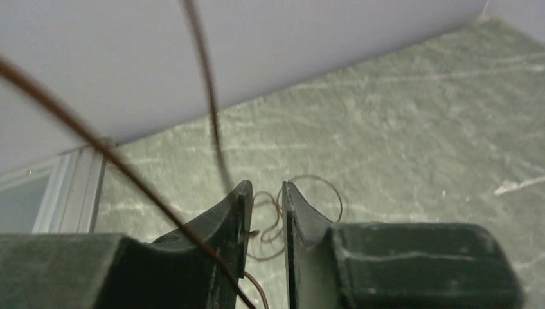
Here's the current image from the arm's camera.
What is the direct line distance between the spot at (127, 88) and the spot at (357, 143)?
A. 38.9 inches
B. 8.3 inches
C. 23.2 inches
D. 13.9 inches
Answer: D
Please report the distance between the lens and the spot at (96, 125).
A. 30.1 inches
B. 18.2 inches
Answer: B
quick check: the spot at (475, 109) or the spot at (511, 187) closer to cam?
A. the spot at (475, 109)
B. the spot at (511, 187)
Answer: B
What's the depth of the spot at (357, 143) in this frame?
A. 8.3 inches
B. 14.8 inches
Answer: B
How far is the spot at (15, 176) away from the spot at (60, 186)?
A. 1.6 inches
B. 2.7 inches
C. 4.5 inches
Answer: C
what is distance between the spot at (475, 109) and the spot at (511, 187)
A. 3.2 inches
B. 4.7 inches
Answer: B
